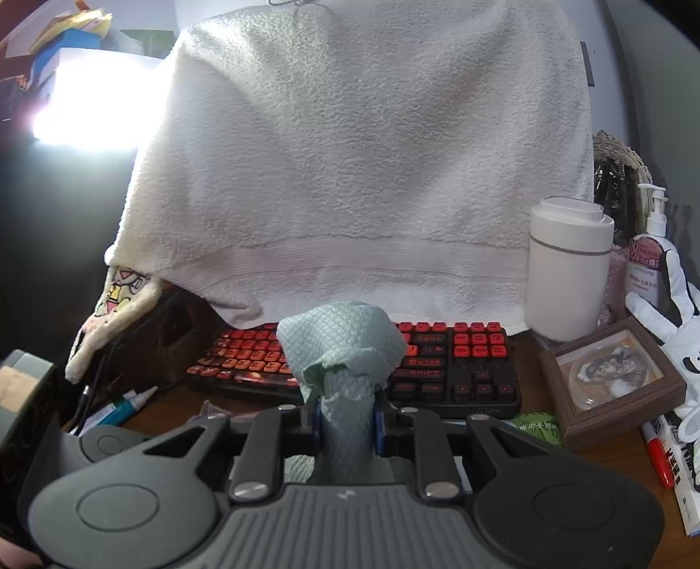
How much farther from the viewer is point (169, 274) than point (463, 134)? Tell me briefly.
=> Around 4.5 cm, I think.
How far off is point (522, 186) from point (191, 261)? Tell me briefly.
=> That's roughly 37.3 cm.
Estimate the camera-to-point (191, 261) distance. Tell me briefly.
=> Around 33.8 cm.
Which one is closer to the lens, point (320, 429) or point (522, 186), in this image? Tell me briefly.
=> Point (320, 429) is closer.
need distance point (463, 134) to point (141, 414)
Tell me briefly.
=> The distance is about 46.3 cm.
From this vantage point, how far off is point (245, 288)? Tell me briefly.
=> I'd estimate 38.8 cm.
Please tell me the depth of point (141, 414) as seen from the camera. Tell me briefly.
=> The depth is 30.2 cm.
